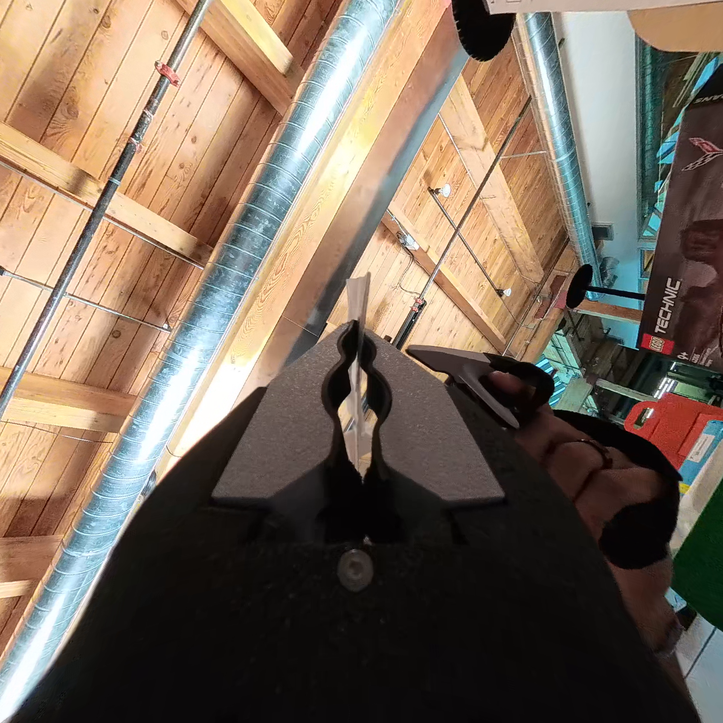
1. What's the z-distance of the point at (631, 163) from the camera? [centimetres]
391.6 centimetres
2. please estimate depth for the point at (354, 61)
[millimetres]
1658 millimetres
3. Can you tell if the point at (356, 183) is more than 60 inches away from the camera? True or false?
true
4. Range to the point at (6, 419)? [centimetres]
172.4 centimetres
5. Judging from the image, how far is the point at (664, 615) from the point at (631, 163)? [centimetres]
566.7 centimetres
